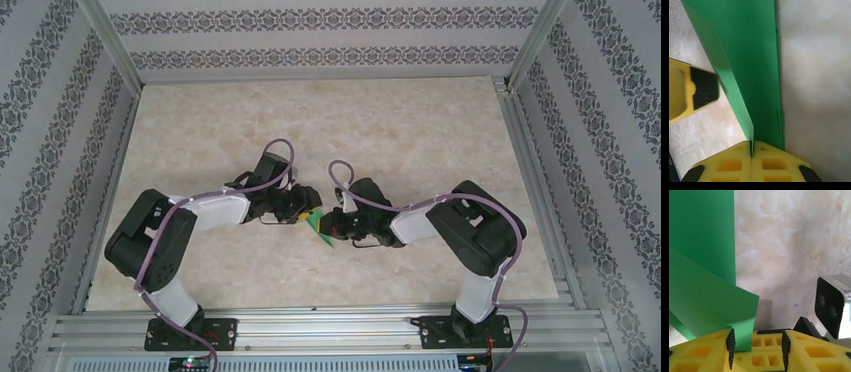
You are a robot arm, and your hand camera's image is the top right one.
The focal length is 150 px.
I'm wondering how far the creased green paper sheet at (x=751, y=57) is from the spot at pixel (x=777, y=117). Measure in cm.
3.6 centimetres
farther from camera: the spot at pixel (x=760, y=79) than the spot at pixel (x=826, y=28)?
yes
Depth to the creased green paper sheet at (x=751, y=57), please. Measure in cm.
8.3 centimetres
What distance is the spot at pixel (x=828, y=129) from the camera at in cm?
6.5 centimetres
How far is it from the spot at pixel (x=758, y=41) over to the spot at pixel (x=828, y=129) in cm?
5.5 centimetres
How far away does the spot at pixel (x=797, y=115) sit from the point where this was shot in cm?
7.5 centimetres
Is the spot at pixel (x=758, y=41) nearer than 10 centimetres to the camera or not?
yes
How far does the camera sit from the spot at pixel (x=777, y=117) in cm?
8.2 centimetres
